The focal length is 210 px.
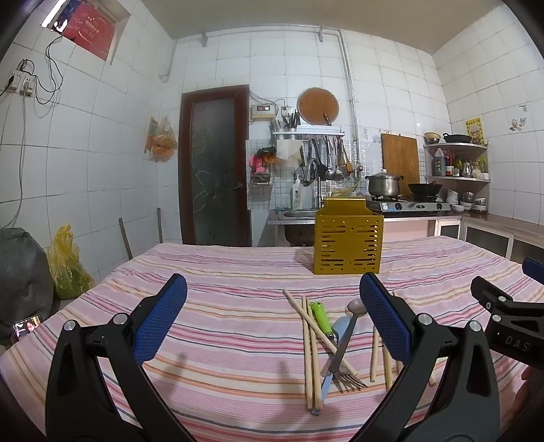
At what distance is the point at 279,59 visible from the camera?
1570mm

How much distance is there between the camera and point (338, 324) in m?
0.25

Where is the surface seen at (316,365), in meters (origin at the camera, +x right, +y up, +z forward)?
(0.047, -0.159, 0.179)

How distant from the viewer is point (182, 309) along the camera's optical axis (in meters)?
0.29

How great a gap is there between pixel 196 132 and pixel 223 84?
525 millimetres

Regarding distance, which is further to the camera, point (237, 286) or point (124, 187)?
point (124, 187)

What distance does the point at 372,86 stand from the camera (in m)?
1.58

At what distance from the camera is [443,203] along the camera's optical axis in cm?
121.3

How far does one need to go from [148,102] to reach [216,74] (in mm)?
689

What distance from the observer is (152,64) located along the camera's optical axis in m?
1.34

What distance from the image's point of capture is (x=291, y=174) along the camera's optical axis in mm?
1702

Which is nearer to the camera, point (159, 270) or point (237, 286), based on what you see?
point (237, 286)

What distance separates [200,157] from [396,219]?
1.62 meters

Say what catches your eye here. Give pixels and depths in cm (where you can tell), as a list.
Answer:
- fork [350, 378]: 15.5 cm
- yellow bag [68, 265]
- metal spoon [350, 325]: 23.9 cm
- yellow slotted utensil holder [349, 247]: 42.2 cm

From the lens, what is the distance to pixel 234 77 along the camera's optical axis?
1.61 m

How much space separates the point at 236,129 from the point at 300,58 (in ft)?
3.12

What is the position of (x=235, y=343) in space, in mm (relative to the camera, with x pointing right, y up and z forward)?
(-46, -157, 223)

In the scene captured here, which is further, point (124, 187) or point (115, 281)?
point (124, 187)
